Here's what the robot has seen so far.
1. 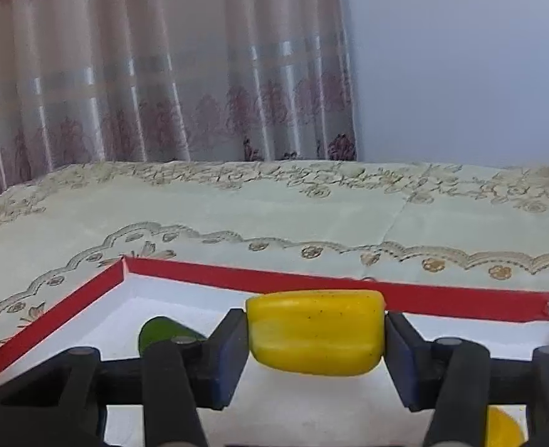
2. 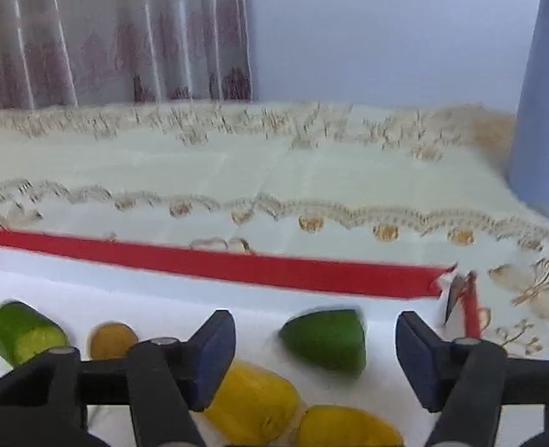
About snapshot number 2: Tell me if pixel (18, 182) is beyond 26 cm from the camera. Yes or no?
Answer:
yes
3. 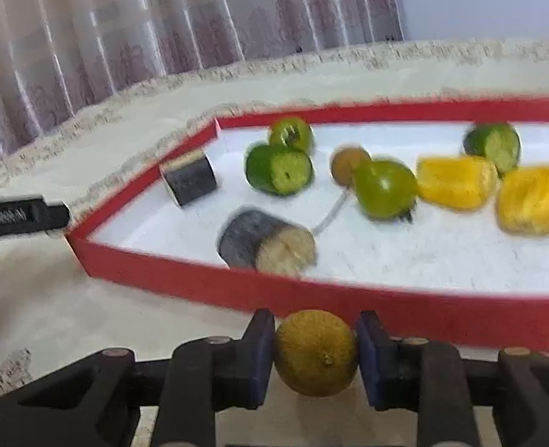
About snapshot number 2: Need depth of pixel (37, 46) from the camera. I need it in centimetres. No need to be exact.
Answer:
roughly 90 cm
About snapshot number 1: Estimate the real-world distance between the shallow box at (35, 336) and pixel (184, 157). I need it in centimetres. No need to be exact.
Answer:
roughly 85 cm
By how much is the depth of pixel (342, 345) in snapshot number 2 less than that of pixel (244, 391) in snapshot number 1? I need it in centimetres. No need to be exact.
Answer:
4 cm
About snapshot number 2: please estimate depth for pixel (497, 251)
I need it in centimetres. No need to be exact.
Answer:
roughly 29 cm
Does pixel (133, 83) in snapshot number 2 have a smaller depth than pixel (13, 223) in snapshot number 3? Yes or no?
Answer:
no
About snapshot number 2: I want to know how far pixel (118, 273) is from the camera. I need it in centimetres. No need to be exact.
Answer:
roughly 27 cm
